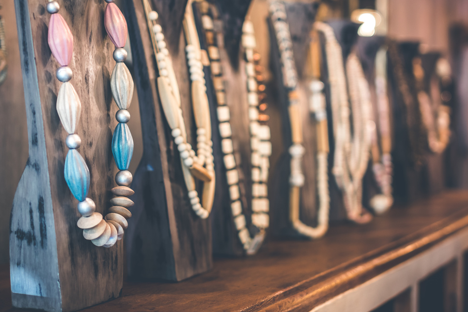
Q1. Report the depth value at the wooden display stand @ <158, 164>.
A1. 68.6 cm.

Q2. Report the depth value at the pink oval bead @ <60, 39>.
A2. 58.2 cm.

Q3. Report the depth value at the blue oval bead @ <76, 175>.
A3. 57.6 cm.

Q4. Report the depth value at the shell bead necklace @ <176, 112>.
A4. 68.7 cm.

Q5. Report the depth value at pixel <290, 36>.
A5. 93.2 cm.

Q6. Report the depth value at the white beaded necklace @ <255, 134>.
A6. 81.6 cm.

